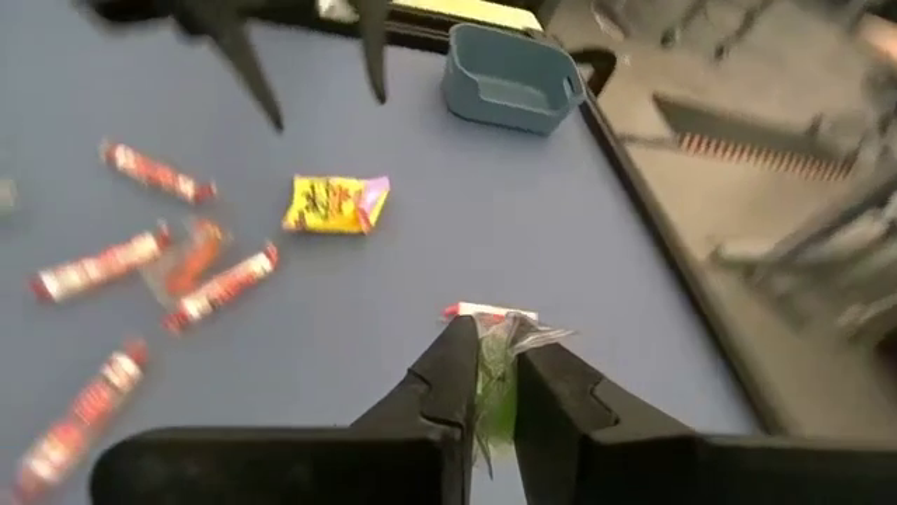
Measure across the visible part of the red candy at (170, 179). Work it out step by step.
Real size ~ 8.9 cm
Edges: (100, 149), (209, 197)
Apparent size = sqrt((209 - 100)**2 + (197 - 149)**2) = 119 px
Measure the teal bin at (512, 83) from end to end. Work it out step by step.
Real size ~ 16.0 cm
Edges: (446, 67), (583, 94)
Apparent size = sqrt((583 - 446)**2 + (94 - 67)**2) = 140 px
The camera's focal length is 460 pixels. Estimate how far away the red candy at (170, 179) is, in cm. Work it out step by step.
Depth = focal length * real size / apparent size = 460 * 8.9 / 119 = 34.4 cm
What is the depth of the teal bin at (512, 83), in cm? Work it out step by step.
Depth = focal length * real size / apparent size = 460 * 16.0 / 140 = 52.6 cm
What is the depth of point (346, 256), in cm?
34.9
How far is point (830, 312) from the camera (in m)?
1.969
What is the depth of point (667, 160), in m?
2.340
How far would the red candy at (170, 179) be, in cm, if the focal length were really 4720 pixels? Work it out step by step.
Depth = focal length * real size / apparent size = 4720 * 8.9 / 119 = 353.0 cm
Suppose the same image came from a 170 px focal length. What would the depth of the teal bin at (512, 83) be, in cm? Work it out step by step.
Depth = focal length * real size / apparent size = 170 * 16.0 / 140 = 19.4 cm
